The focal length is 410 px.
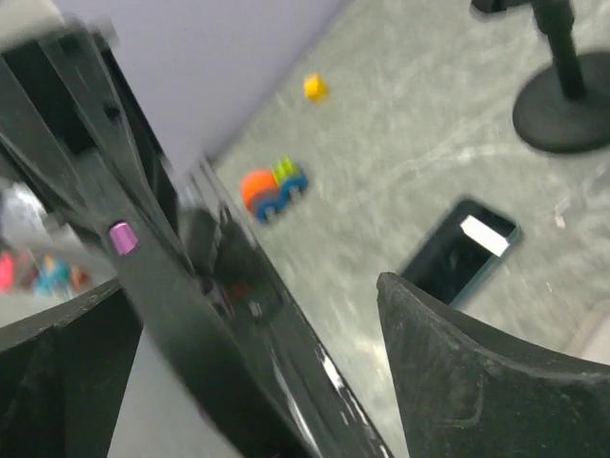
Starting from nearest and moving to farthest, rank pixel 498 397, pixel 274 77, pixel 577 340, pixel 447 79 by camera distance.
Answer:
pixel 498 397 < pixel 577 340 < pixel 447 79 < pixel 274 77

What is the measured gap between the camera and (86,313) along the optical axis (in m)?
0.099

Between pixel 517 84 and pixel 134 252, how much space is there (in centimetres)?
47.3

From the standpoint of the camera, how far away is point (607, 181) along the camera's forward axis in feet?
1.213

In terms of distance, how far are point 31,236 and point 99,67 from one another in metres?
0.388

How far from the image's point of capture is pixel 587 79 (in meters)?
0.396

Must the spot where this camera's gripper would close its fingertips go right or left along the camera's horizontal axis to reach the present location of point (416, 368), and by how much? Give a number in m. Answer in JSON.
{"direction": "right", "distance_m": 0.045}

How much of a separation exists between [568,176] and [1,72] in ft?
1.419

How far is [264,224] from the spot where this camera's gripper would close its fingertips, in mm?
479

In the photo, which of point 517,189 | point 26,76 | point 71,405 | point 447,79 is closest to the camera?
point 71,405

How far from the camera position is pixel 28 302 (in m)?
0.885

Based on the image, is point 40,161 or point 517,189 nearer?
point 40,161

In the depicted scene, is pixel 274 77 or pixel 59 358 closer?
pixel 59 358

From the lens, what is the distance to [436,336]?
9.7 centimetres

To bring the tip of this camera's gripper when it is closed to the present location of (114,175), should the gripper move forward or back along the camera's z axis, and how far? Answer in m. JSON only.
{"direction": "forward", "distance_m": 0.028}

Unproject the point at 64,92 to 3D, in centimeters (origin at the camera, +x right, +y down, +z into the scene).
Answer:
(-10.8, -6.1, 17.7)

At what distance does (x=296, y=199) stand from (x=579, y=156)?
0.335 metres

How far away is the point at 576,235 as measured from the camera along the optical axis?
1.210 ft

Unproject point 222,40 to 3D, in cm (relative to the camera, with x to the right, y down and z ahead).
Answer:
(-14.0, -31.9, 68.8)

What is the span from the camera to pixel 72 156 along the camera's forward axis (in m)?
0.179

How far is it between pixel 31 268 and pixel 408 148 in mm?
1151

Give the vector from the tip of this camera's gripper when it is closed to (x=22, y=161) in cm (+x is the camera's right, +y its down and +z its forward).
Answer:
(-11.6, -4.9, 3.5)

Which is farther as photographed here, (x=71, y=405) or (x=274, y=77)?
(x=274, y=77)

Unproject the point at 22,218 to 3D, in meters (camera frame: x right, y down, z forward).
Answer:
(-0.330, -0.013, 0.457)

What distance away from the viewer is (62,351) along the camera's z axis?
0.088 meters

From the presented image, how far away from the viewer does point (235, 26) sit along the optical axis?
2.251 feet

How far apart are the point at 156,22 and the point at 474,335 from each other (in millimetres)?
690
